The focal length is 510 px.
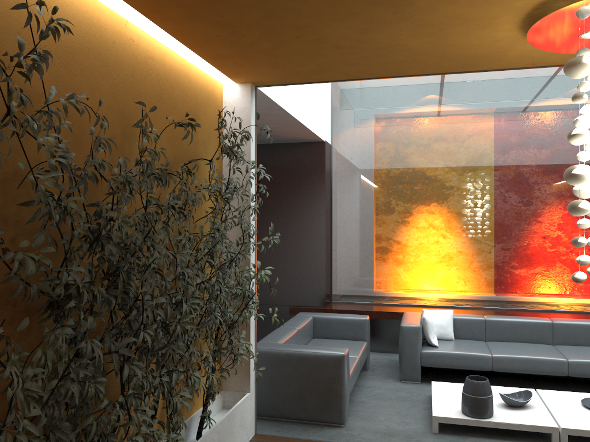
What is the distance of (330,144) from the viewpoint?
780cm

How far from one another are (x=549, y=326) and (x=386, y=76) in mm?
3854

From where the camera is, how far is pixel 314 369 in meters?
4.59

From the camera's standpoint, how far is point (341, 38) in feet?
10.7

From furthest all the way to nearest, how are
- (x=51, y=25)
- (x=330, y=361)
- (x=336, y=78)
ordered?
(x=330, y=361) → (x=336, y=78) → (x=51, y=25)

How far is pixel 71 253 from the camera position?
216 centimetres

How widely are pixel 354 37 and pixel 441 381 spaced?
13.8 ft

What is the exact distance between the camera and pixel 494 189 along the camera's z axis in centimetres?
724

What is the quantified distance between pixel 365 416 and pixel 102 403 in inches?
131

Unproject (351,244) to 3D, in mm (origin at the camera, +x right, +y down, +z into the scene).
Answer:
(860, 354, 7745)

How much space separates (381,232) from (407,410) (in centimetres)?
315

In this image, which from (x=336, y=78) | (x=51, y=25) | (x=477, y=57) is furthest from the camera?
(x=336, y=78)

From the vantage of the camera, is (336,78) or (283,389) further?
(283,389)

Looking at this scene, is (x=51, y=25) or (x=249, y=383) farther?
(x=249, y=383)

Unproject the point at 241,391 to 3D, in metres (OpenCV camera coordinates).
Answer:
(-0.45, 1.43, 4.29)

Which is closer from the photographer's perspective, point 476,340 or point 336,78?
point 336,78

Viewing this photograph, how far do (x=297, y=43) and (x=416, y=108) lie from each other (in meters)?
4.56

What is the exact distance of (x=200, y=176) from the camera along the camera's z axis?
12.8 feet

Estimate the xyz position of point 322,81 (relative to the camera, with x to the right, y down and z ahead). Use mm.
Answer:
(227, -1161, 4244)

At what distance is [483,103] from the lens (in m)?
7.28

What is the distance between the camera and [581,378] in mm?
5970

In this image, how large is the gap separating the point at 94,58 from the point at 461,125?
5840mm

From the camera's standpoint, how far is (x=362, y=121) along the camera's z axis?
771 cm
